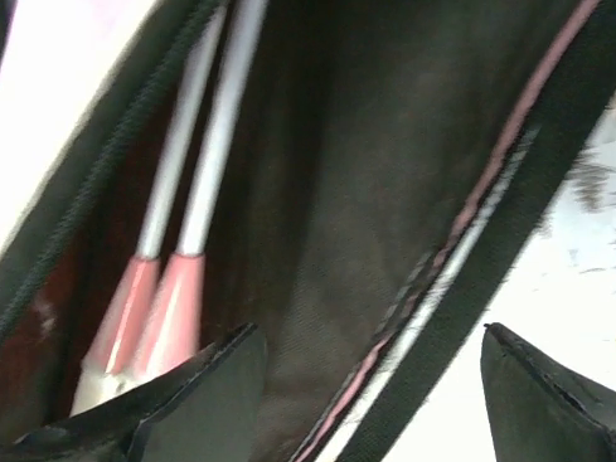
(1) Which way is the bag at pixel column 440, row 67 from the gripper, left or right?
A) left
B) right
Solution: B
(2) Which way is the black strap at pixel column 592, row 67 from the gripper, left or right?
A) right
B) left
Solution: A
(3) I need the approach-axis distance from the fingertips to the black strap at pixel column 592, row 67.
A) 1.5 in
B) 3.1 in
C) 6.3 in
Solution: B
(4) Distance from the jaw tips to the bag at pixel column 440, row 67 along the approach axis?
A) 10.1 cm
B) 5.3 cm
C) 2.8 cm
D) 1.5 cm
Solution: A
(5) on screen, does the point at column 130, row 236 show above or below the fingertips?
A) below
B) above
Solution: B
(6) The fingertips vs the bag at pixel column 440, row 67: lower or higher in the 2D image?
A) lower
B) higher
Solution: A
